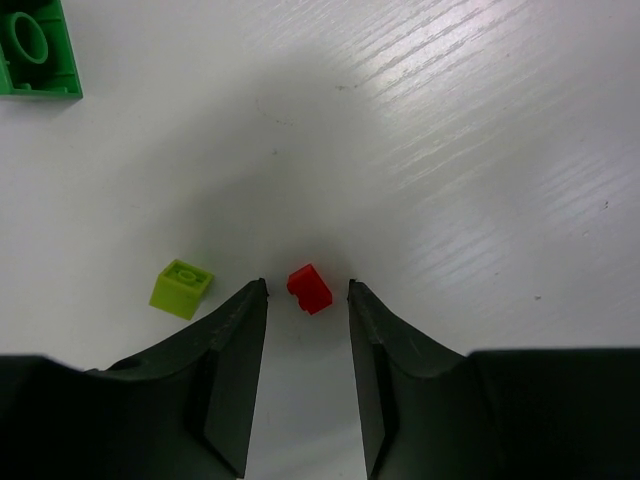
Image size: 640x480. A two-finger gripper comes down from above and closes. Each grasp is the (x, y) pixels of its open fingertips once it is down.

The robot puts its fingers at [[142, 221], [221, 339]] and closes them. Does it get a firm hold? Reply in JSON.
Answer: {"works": true}

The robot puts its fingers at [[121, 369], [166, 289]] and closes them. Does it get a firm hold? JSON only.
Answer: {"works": false, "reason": "finger_hits_object"}

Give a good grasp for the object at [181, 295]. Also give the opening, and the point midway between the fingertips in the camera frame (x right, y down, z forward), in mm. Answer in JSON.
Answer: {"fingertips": [[136, 263], [234, 305]], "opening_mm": 39, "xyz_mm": [-52, 17, 148]}

